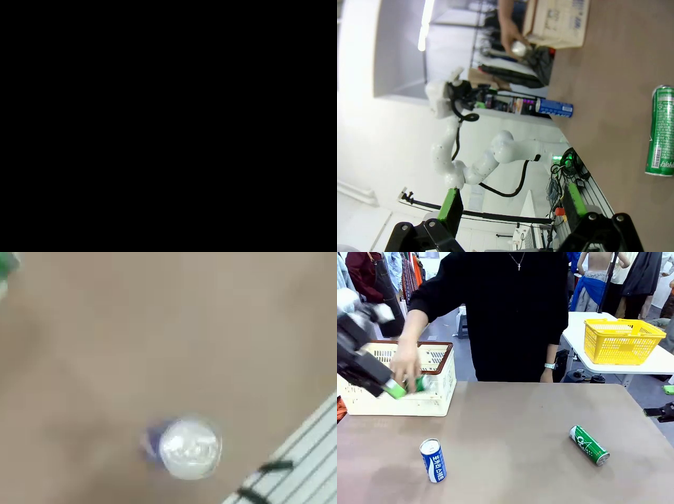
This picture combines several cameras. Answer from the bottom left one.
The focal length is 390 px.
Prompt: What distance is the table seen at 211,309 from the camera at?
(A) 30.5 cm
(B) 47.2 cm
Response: B

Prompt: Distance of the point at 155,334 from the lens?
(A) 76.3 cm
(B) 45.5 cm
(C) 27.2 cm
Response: B

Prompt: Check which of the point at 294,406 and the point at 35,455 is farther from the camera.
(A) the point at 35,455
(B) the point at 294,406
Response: B

